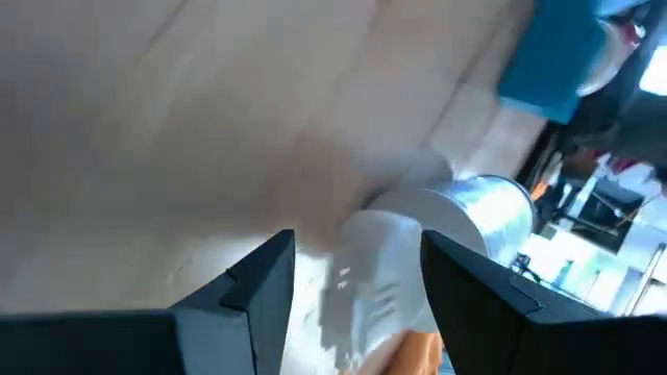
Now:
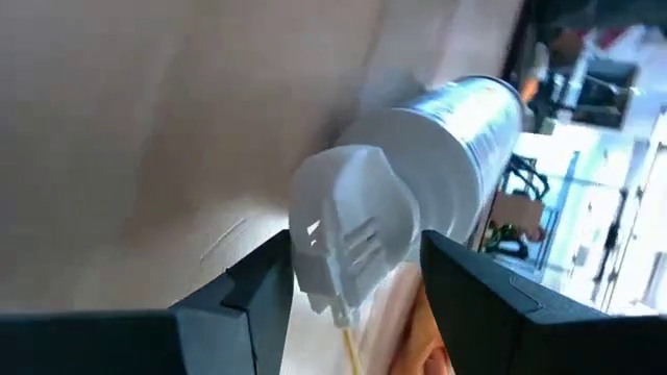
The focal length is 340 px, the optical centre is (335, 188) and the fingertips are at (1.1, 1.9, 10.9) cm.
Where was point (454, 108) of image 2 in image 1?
[478, 200]
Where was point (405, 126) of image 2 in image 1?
[436, 206]
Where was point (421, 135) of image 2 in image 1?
[448, 217]
